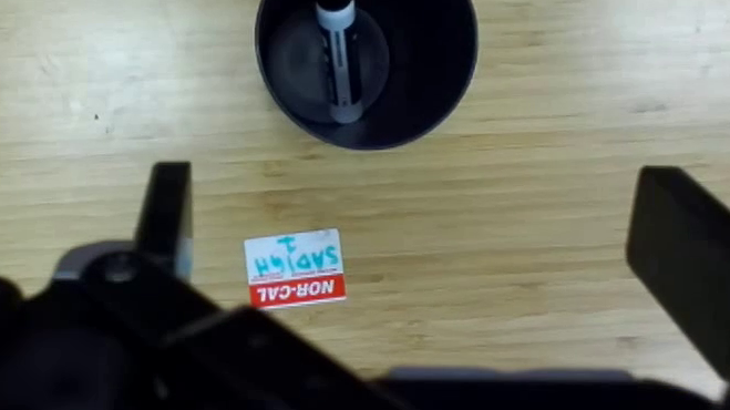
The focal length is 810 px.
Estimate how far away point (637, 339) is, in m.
0.45
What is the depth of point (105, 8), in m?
0.44
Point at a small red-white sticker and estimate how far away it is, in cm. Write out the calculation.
Pixel: (291, 259)
Endpoints: (247, 275), (343, 263)
Size in pixels = sqrt((343 - 247)^2 + (275 - 263)^2) = 97 px
Real size: about 5.2 cm
Depth = focal length * real size / size in pixels = 810 * 5.2 / 97 = 43.4 cm
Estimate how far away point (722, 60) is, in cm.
45.4
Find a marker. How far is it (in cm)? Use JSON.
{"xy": [336, 10], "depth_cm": 34.7}
